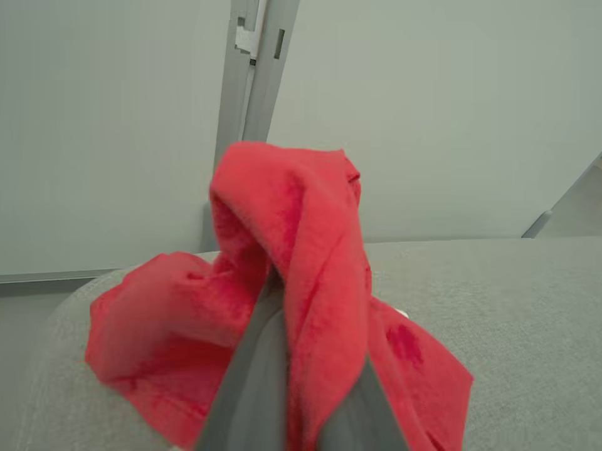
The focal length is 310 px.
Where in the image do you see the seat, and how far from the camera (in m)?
(547,326), 0.284 m

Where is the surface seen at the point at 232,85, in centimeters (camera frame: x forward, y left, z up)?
(42.0, 9.4, 19.4)

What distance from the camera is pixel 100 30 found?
0.328 m

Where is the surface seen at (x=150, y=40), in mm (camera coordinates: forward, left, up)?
(352, 179, 221)

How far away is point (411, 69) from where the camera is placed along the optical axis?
486mm

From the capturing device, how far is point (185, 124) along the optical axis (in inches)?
16.94

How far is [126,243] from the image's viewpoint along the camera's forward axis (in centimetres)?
52.2

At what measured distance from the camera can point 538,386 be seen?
0.226 meters

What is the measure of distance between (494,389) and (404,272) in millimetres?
118

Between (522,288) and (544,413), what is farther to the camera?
(522,288)

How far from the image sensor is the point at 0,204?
405mm

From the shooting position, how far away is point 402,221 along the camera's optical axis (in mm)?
737

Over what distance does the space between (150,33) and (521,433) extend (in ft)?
1.646

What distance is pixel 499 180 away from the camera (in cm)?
75.1

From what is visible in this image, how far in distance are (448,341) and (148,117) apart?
1.415ft

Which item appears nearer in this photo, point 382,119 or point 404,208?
point 382,119

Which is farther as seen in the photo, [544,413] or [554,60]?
[554,60]

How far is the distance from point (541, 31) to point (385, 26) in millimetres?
304
